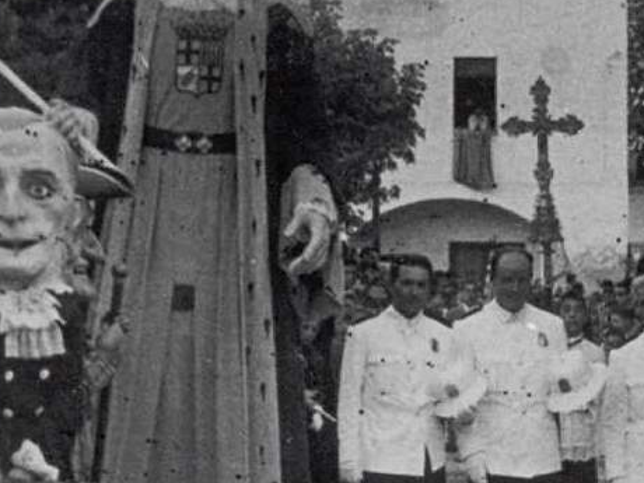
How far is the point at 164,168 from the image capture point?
7.22 metres

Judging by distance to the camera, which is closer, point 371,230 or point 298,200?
point 298,200

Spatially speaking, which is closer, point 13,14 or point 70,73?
point 70,73

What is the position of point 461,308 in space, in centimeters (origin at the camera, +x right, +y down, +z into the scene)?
(129, 62, 2048)

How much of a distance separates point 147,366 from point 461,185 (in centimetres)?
2564

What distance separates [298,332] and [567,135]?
2114 cm

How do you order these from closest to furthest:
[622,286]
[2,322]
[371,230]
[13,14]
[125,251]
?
[2,322] < [125,251] < [13,14] < [622,286] < [371,230]

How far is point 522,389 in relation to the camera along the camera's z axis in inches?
335

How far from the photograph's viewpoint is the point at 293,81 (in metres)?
7.35

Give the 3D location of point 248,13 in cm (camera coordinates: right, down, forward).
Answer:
(-24, -75, 729)

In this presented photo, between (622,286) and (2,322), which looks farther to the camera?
(622,286)

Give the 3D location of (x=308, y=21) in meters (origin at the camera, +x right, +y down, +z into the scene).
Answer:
(-0.04, -0.75, 7.55)

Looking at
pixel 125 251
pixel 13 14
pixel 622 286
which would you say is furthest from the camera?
pixel 622 286

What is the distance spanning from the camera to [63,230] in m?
5.90

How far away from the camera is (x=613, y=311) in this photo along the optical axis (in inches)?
577

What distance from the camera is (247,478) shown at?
23.3 ft

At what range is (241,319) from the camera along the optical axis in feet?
23.5

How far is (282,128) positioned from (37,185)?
1651 millimetres

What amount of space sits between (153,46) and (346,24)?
24676 millimetres

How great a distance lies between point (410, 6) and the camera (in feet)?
106

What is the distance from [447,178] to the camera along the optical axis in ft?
107

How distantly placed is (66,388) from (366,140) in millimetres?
18762

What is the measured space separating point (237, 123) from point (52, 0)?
277 inches
